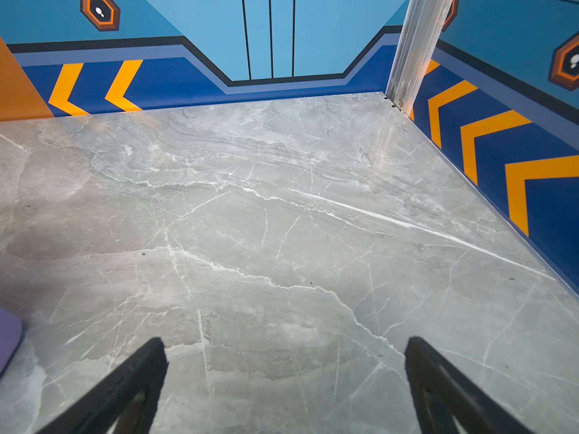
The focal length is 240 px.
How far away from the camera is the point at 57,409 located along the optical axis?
14.1cm

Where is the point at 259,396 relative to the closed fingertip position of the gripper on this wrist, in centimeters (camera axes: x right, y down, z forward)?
(-1.5, 5.2, 5.2)

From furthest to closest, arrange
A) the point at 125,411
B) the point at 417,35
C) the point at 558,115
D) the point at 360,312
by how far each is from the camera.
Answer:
the point at 417,35 > the point at 558,115 > the point at 360,312 > the point at 125,411

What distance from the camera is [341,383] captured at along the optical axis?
6.02 inches

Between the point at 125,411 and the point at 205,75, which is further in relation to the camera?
the point at 205,75

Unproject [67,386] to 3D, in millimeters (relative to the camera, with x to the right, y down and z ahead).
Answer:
(-135, 97, 148)

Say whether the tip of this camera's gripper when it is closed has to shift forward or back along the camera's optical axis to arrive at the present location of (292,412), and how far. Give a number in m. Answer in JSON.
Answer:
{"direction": "forward", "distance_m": 0.048}

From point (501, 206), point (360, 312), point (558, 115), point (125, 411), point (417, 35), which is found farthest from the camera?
point (417, 35)

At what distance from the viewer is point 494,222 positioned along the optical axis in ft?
0.773

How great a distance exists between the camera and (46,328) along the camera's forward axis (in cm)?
16.8

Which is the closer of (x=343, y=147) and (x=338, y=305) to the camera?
(x=338, y=305)

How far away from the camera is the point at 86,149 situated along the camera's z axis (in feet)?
0.981

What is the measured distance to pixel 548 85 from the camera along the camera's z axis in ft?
0.809

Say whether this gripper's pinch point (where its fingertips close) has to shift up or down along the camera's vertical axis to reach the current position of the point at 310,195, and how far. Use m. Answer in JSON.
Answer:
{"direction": "up", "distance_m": 0.069}

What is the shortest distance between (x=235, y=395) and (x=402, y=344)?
0.365ft

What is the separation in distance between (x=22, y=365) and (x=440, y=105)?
20.82 inches

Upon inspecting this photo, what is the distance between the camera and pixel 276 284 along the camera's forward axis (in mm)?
192

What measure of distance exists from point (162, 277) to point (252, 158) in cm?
15.9

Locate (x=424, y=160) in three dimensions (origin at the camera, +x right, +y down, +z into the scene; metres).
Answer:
(0.162, -0.065, 0.296)

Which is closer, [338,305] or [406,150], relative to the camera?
[338,305]

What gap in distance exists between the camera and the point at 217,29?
13.71 inches

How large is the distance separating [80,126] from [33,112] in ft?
0.418

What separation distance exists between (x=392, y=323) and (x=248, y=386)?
104 millimetres

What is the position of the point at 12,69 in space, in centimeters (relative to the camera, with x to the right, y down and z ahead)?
(-39.7, -19.8, 33.5)

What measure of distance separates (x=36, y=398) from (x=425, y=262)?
0.915ft

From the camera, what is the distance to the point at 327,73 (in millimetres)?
420

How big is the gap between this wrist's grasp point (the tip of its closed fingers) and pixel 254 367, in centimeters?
7.7
